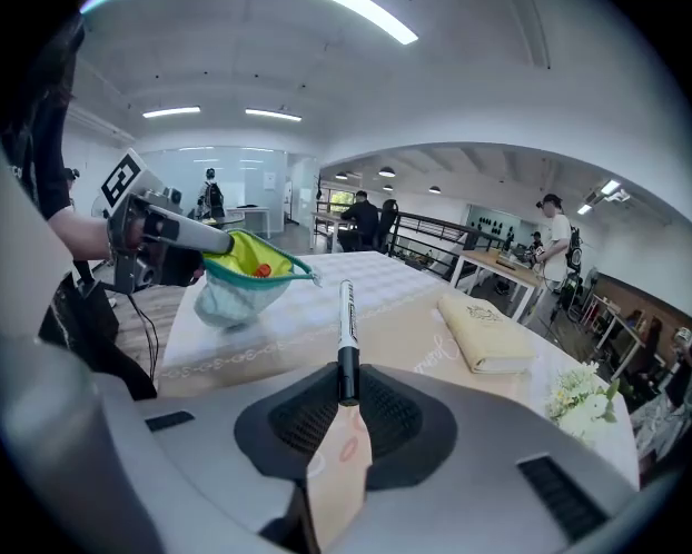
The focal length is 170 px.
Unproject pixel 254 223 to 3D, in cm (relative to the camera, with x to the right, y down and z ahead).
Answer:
(-252.8, -149.9, 422.8)

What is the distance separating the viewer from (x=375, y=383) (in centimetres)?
8.4

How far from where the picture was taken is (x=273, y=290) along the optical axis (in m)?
0.189

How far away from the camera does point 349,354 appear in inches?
4.54

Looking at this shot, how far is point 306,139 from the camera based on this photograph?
3.944 meters

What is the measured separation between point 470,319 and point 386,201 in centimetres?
225.1

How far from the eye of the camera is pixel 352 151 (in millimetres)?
3470

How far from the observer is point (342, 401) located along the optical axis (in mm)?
96

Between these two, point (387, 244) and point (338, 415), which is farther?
point (387, 244)

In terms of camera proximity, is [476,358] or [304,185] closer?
[476,358]

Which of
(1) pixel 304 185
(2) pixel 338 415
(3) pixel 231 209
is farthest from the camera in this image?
(1) pixel 304 185

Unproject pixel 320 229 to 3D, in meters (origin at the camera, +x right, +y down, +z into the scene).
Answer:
(-0.690, -1.305, 4.536)

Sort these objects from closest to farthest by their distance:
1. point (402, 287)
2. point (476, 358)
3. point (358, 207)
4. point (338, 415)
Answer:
1. point (338, 415)
2. point (476, 358)
3. point (402, 287)
4. point (358, 207)

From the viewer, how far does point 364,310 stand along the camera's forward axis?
376 millimetres

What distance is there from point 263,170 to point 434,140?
13.829ft

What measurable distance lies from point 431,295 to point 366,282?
0.206m

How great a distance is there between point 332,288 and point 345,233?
2.238 metres

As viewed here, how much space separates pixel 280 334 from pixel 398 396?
25.8 cm

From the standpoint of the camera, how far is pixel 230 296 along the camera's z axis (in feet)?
0.608

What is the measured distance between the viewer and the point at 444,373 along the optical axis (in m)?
0.230

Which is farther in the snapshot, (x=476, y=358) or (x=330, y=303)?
(x=330, y=303)

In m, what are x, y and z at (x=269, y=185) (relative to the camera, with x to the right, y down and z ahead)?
(-2.152, -2.601, 4.222)

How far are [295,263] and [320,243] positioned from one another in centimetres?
428.8
